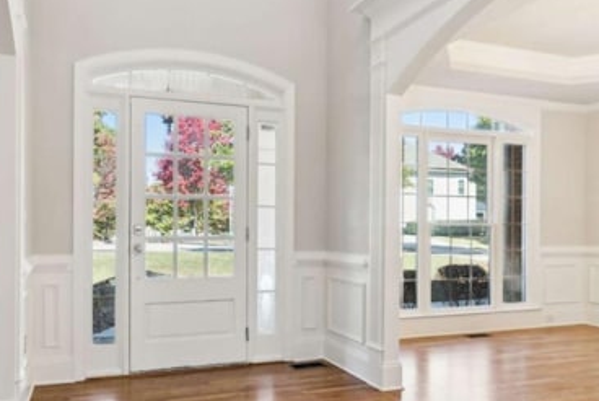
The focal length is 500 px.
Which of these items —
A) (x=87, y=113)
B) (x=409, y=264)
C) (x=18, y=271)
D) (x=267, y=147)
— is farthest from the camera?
(x=409, y=264)

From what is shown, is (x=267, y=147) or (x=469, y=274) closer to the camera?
(x=267, y=147)

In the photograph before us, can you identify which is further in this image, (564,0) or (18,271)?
(564,0)

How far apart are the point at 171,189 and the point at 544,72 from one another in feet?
13.3

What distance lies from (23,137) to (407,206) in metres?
3.85

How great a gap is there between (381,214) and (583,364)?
2370 millimetres

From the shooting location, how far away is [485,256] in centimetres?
597

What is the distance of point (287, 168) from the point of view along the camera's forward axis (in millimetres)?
4261

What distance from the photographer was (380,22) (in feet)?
12.5

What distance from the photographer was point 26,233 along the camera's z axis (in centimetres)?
314

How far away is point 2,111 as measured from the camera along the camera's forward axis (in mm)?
2650

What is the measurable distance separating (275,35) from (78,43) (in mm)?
1588

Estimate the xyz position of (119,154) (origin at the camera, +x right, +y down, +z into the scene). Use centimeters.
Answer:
(-139, -35, 374)

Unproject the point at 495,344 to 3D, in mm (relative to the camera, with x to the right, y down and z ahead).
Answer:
(1891, 1427, 5124)

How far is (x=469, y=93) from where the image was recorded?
19.1 ft

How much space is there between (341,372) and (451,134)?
3.05 m

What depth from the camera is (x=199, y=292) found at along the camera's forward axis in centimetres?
395

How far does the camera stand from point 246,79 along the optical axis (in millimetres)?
4178

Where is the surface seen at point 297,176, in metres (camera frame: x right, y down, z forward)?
(-0.04, -0.19, 4.31)

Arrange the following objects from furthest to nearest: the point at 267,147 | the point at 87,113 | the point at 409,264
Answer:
the point at 409,264 > the point at 267,147 > the point at 87,113

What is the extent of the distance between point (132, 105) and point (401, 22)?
2.02 metres

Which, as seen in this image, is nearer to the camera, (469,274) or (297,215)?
(297,215)

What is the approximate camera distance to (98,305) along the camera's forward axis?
363 cm
